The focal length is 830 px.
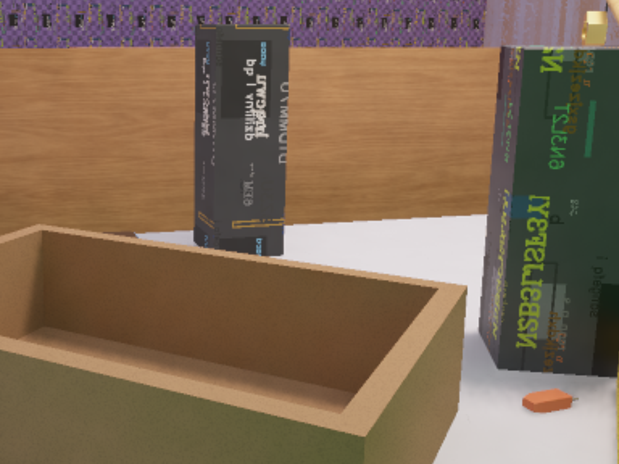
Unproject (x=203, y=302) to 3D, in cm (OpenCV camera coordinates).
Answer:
(-6.8, 4.5, 52.8)

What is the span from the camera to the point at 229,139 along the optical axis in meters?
0.758

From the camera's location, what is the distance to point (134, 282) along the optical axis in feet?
1.784

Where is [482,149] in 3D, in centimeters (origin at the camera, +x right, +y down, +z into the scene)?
(23.9, -11.8, 121.2)

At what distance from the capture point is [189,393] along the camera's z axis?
0.321 m

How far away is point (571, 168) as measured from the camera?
0.531 metres

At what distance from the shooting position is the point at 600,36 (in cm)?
83.3

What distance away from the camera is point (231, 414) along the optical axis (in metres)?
0.316

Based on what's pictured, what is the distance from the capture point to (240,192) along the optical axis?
30.48 inches

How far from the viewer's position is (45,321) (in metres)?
0.578

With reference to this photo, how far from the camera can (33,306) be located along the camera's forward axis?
56.3 cm
